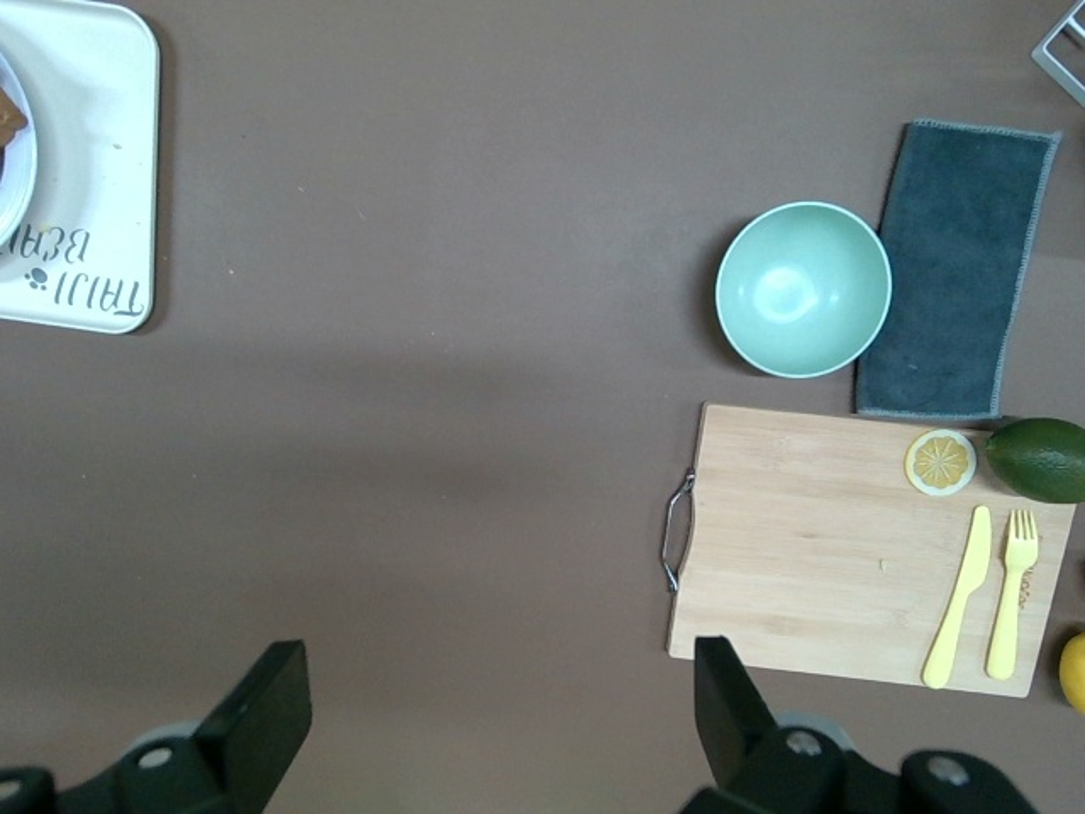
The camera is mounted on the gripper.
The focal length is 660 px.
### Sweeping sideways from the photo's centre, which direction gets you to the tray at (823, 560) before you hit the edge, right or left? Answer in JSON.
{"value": "right"}

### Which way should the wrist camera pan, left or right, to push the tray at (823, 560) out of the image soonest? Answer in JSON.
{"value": "left"}

